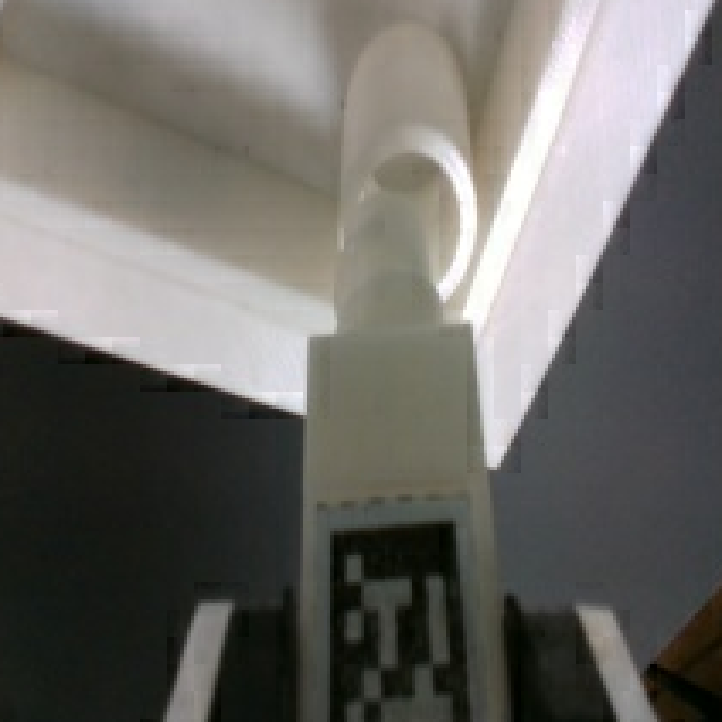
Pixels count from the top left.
In this image, the depth of the spot at (x=86, y=386) is roughly 194 mm.
Checking the spot at (x=107, y=297) against the spot at (x=648, y=110), the one with less depth is the spot at (x=648, y=110).
The estimated depth of the spot at (x=59, y=127) from the camera is 131 mm.
